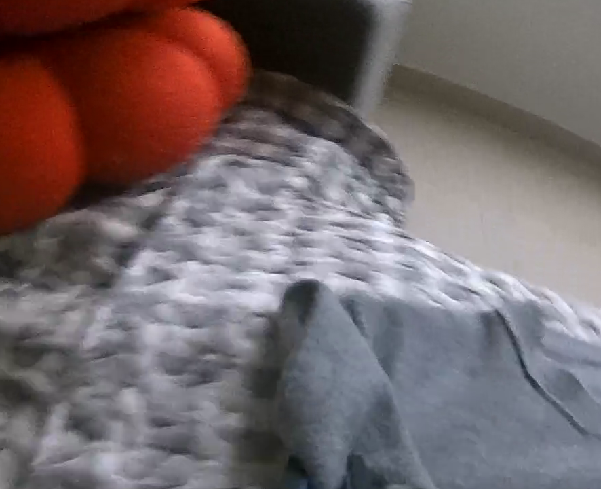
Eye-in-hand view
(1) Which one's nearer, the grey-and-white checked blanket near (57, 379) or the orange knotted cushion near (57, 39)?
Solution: the grey-and-white checked blanket
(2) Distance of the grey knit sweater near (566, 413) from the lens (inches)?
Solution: 8.8 inches
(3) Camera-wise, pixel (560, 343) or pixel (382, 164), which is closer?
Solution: pixel (560, 343)
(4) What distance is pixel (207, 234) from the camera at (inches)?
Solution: 12.0 inches
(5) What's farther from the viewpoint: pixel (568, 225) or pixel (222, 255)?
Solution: pixel (568, 225)
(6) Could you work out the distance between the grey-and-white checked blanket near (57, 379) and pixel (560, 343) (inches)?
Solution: 10.9 inches
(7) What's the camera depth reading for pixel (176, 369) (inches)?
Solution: 8.3 inches
